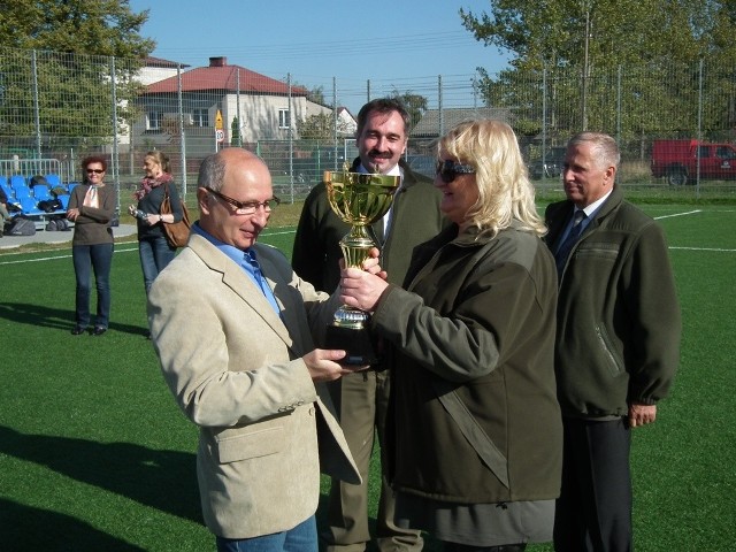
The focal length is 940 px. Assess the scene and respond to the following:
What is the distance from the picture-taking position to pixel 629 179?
3105cm

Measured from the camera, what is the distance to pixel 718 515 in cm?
517

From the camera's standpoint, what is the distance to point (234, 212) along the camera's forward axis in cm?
294

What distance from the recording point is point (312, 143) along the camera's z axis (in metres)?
30.4

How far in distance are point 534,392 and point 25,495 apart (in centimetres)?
389

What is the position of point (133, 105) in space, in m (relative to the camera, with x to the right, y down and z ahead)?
(-6.58, -4.81, 26.38)

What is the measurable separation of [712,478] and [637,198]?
2577 cm

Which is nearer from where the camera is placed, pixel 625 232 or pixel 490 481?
pixel 490 481

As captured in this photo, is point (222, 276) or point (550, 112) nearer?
point (222, 276)

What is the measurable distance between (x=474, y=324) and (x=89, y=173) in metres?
8.63

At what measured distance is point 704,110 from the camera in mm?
29953

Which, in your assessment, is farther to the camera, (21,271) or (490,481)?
(21,271)

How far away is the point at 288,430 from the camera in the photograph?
9.84 ft

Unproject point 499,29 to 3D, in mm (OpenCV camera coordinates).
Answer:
(6102, -11431, 43438)

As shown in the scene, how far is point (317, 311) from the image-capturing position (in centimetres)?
333

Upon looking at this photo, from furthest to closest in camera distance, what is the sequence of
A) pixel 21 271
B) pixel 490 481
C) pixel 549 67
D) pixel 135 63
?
1. pixel 549 67
2. pixel 135 63
3. pixel 21 271
4. pixel 490 481

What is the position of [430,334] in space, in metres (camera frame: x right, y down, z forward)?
(0.18, 0.17, 2.73)

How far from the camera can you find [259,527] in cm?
296

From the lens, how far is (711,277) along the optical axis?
1392 cm

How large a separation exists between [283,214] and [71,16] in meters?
28.0

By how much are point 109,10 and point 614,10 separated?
25.4m

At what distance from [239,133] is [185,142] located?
6.40 ft

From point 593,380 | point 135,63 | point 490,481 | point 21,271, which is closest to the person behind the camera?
point 490,481
